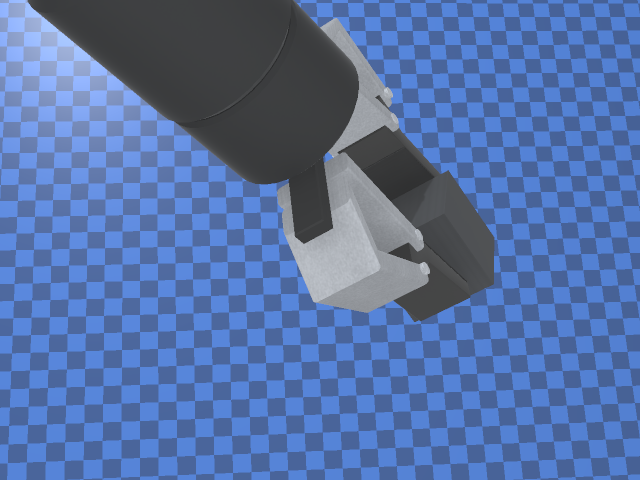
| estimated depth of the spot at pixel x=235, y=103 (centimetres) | 34 |
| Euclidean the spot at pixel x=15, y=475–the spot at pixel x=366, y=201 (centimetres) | 32 |
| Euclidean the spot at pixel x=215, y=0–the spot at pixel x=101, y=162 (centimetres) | 35 |
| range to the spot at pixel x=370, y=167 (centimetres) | 44 |
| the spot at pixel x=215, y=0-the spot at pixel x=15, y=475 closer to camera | spot at pixel x=215, y=0 |
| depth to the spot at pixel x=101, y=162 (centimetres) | 65 |
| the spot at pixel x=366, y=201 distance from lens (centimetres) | 37 |
